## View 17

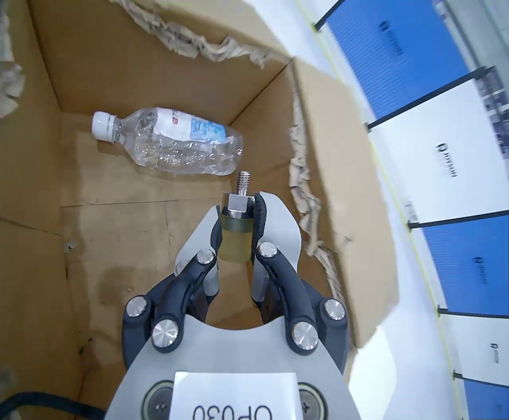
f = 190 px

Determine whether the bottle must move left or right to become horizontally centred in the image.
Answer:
right
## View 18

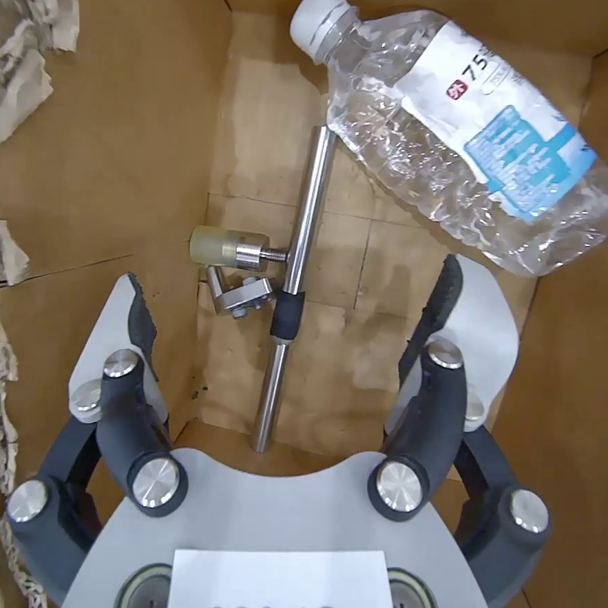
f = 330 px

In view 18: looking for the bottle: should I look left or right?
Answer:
right
